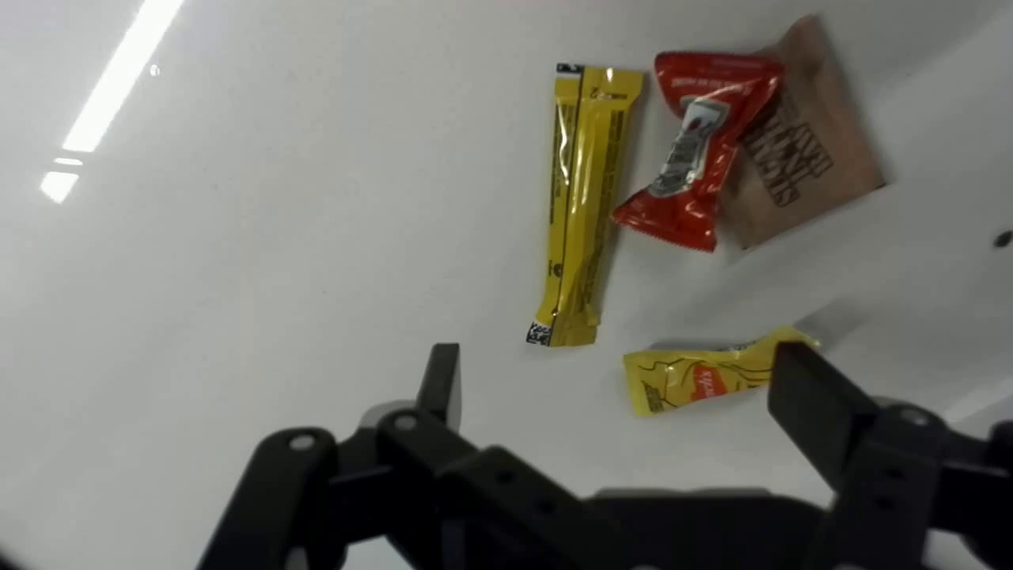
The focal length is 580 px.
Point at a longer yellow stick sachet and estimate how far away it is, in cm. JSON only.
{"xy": [582, 207], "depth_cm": 21.1}
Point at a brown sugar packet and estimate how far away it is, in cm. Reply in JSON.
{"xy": [803, 159], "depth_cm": 19.4}
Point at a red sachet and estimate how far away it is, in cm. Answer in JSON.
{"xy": [696, 150], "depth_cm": 19.3}
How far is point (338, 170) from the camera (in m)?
0.231
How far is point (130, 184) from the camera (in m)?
0.249
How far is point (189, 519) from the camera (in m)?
0.347
